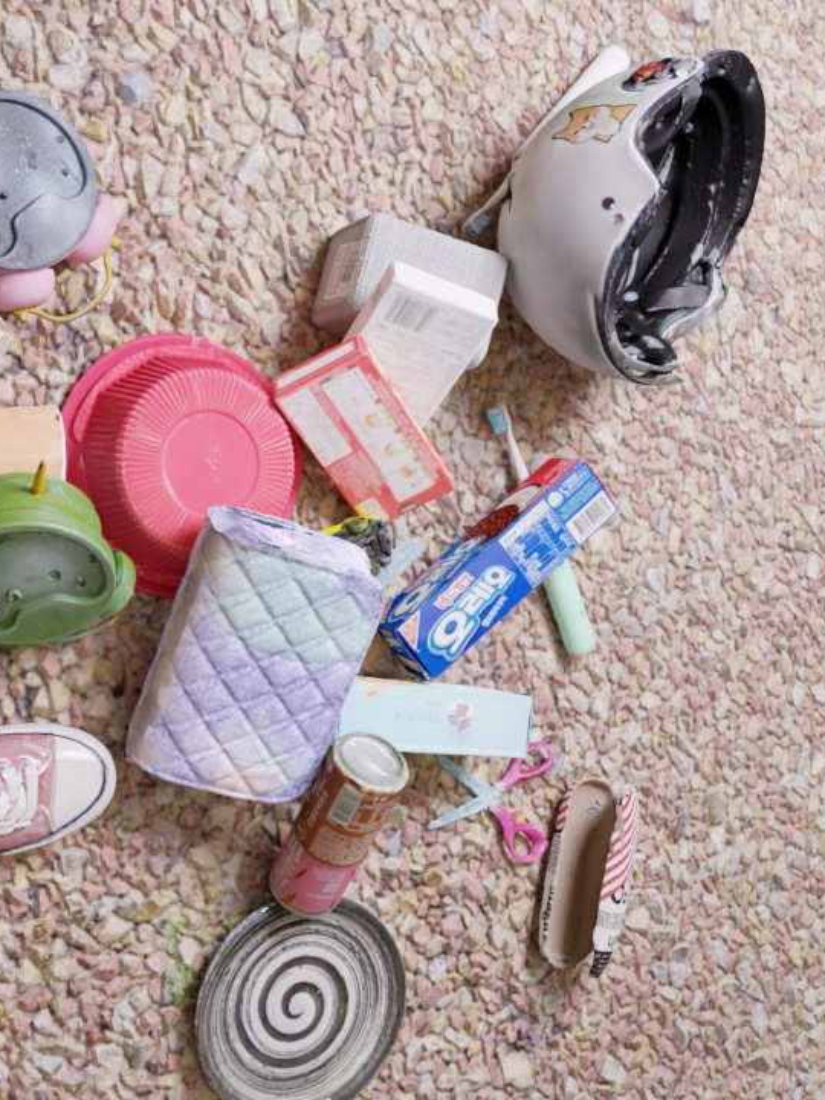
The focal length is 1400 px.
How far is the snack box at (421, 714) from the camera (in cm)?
107.6
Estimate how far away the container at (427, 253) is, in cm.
105.6
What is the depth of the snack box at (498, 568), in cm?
109.8
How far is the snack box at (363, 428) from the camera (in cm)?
102.7
